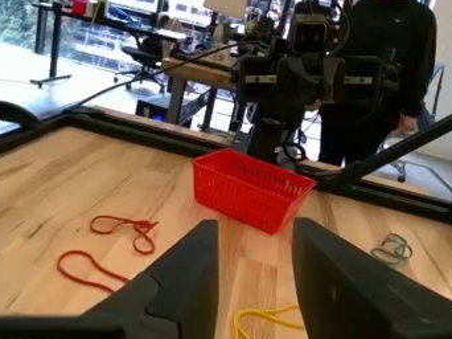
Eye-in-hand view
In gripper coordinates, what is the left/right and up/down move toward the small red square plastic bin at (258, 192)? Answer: Aligning the claw with the small red square plastic bin at (258, 192) in the gripper's own frame takes 3.6 cm to the right and 16.6 cm down.
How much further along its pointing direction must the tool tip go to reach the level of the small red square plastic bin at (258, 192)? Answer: The small red square plastic bin is 40.5 cm ahead.
